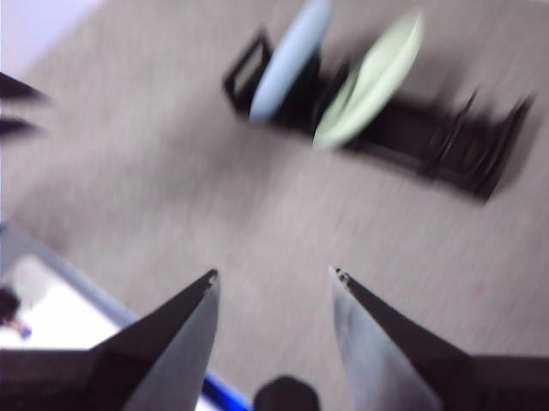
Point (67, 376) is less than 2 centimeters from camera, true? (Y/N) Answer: N.
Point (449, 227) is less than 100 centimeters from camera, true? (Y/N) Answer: Y.
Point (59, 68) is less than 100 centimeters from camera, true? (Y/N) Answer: Y.
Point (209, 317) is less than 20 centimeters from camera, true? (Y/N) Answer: Y.
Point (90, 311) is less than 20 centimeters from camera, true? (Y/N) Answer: N.
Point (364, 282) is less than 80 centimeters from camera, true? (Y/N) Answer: Y.
